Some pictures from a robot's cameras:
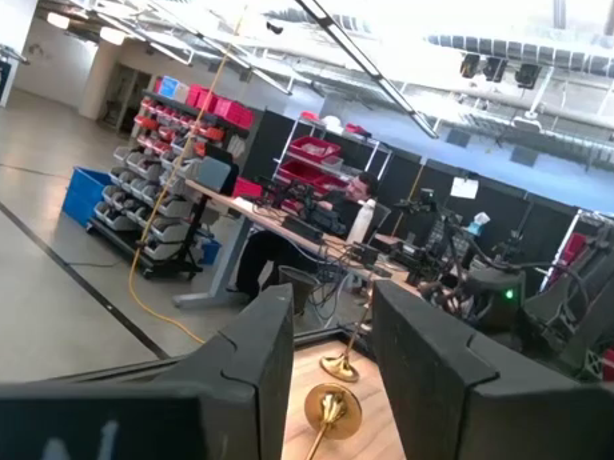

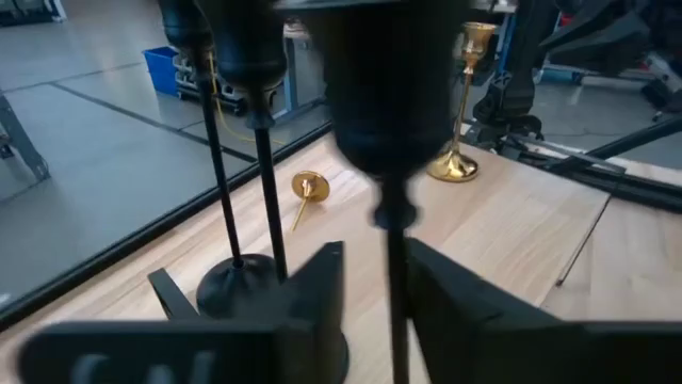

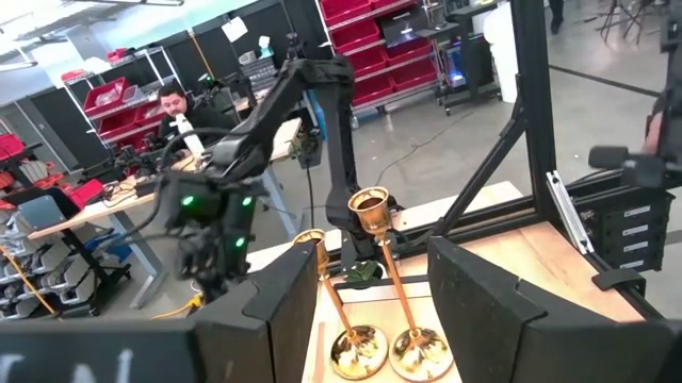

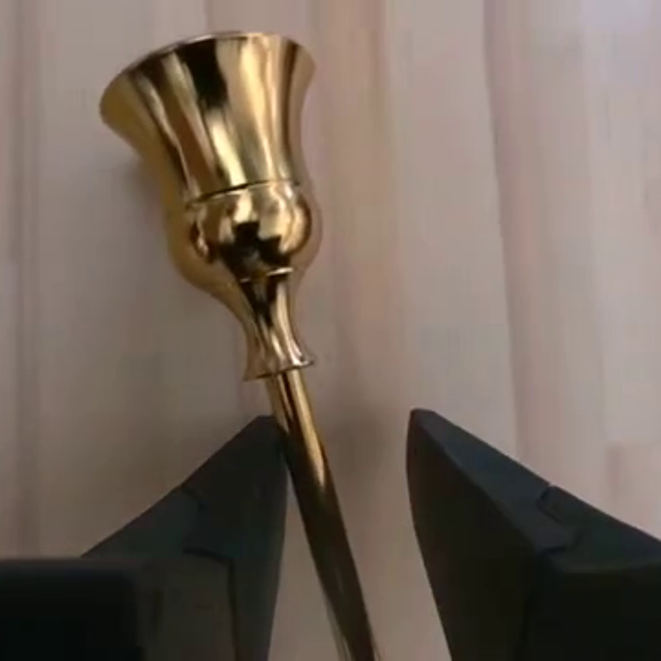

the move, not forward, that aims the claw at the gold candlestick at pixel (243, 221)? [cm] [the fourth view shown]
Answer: Jog 1.7 cm left and 4.2 cm up.
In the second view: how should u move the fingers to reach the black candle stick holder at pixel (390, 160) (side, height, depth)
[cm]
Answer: 0.0 cm right, 3.7 cm up and 2.2 cm back, gripper frame.
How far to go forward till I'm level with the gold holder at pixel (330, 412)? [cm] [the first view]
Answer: 29.1 cm in the pointing direction.
